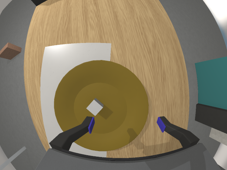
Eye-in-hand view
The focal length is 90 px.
> Please determine how far apart the point at x=95, y=84 and the plate seen at x=114, y=98 are. I need it in millimeters. Tell me briefly.
About 56 mm apart.
> For this image, determine the depth of the plate seen at x=114, y=98. I need it in millimeters. Tell me briefly.
About 211 mm from the camera.
> Of the block seen at x=95, y=106 and the point at x=152, y=44, which has the smaller depth? Tell me briefly.
The block seen at x=95, y=106 is nearer.
> At what distance from the camera does the point at x=175, y=8 appear, in millimeters? Tell me briefly.
It's about 932 mm away.
> What distance is the point at x=167, y=65 from the camera at, in millimeters? Tell me briefly.
Approximately 223 mm.
> Determine the distance from the point at x=175, y=8 to the block seen at x=95, y=106. I need it in millimeters. Tell me briefly.
Best guess: 2011 mm.
> The point at x=74, y=50 — depth, in millimeters? Tell me briefly.
About 207 mm from the camera.
> Looking at this photo, what's the depth of the point at x=95, y=84, in millimeters? Tell me briefly.
208 mm from the camera.
